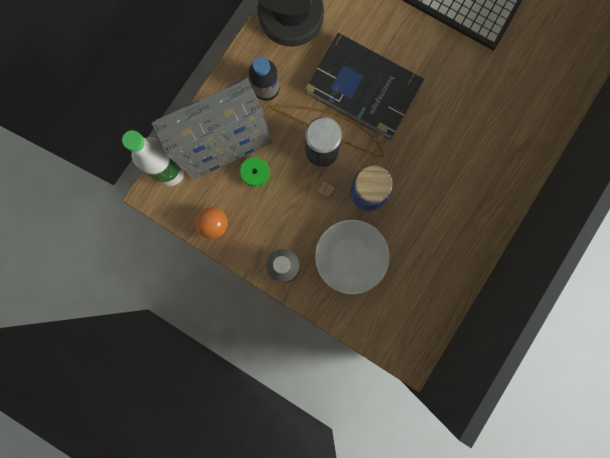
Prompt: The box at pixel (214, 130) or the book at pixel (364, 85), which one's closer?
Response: The box

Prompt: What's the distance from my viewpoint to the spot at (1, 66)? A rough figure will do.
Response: 1.11 m

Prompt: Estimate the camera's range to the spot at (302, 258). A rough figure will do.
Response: 1.08 m

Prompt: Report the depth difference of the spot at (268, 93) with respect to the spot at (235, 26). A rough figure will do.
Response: -0.87 m

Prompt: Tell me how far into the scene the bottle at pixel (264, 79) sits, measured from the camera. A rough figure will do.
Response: 1.02 m

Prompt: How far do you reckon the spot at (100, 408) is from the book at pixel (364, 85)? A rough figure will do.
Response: 0.75 m

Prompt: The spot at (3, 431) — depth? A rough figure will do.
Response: 1.81 m

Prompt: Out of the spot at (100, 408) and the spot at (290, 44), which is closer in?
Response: The spot at (100, 408)

